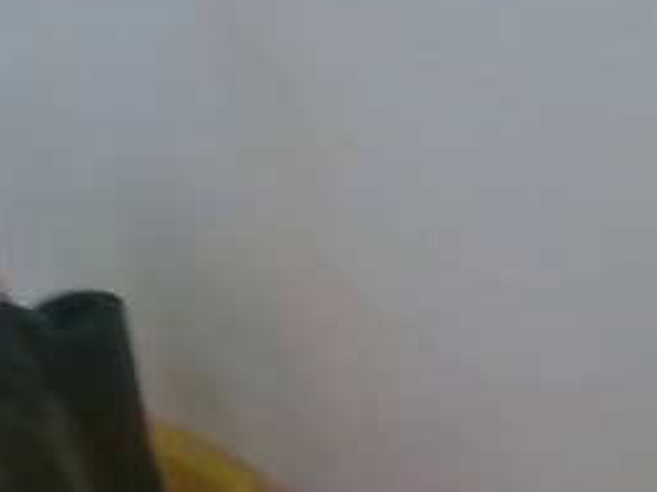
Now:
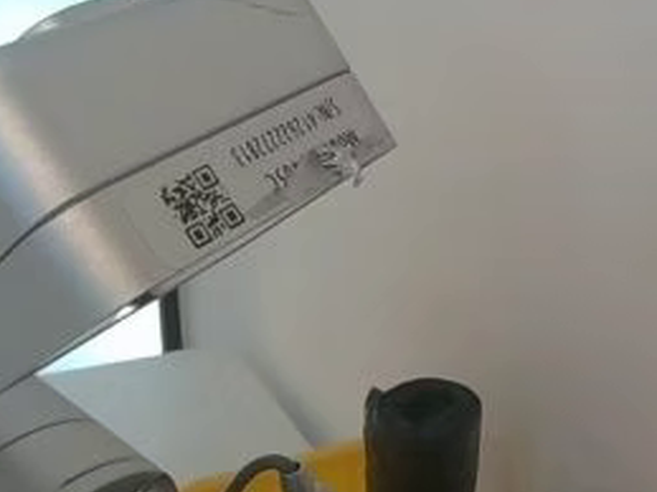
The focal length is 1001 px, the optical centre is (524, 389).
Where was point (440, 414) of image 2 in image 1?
[85, 318]
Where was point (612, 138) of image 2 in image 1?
[175, 31]
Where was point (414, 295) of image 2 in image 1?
[34, 235]
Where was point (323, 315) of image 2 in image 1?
out of view
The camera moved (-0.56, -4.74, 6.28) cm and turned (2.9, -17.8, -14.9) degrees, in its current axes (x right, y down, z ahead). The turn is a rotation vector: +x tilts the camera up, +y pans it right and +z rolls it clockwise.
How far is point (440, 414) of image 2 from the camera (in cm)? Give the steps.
Same point in image 1: (85, 318)
Lens distortion: small
With the camera's turn undone = (85, 318) rotated by (-2.9, 17.8, 14.9) degrees = (442, 309)
Shift in y = 309 − 414 = -105 px
Pixels from centre = 309 − 389 = -80 px
Depth = (focal length × move down − pixels from centre × move ahead) ÷ shift = (1001 × (-4.74) − (-80) × 6.28) ÷ (-105) = (-4744.74 − (-502.4)) ÷ (-105) = -4242.34 ÷ (-105) = 40.4 cm
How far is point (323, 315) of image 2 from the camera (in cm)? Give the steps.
Same point in image 1: out of view, so can't triangulate
Estimated depth ≈ 64.2 cm
